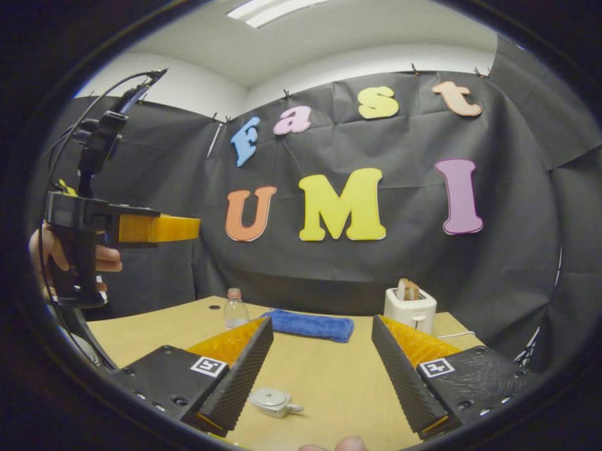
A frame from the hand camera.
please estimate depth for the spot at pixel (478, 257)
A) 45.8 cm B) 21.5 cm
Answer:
A)
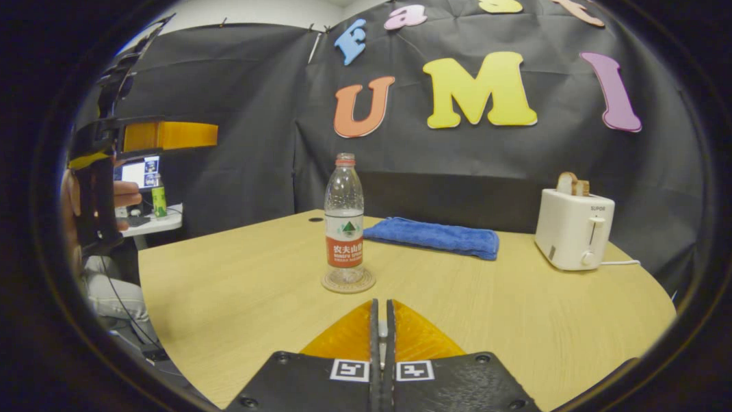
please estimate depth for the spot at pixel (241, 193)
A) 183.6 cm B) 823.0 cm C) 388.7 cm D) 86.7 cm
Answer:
D)
